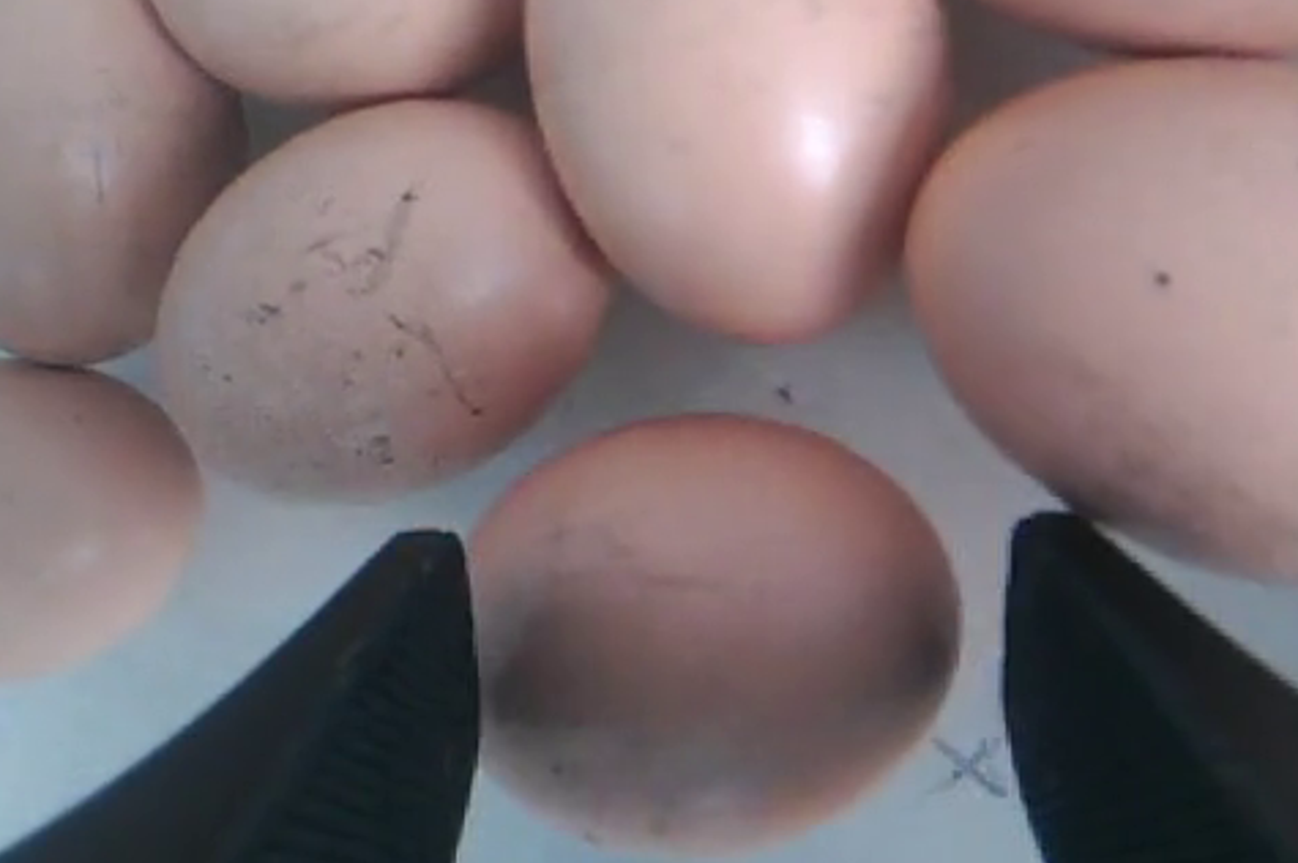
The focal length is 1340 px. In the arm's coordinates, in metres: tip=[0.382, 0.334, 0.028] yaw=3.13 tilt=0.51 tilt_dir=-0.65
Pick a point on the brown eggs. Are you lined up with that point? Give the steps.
Brown eggs: at (709, 643)
Spot straight below the gripper: (737, 624)
Error right in the image ≈ 0.001 m
Error up in the image ≈ 0.001 m
Image right, in the arm's axes = (cos(yaw), sin(yaw)) = (cos(3.13), sin(3.13)) = (-1.000, 0.012)
Image up, in the arm's axes = (-sin(yaw), cos(yaw)) = (-0.012, -1.000)
Move = error right × image right + error up × image up = 0.001 × (-1.000, 0.012) + 0.001 × (-0.012, -1.000) = (-0.001, -0.001) m
Goal = tip + move = (0.382, 0.334) + (-0.001, -0.001) = (0.381, 0.333) m
Distance to move = √((-0.001)² + (-0.001)²) = 0.001 m
Lined up (within 0.02 m)? 0.001 < 0.02, so yes
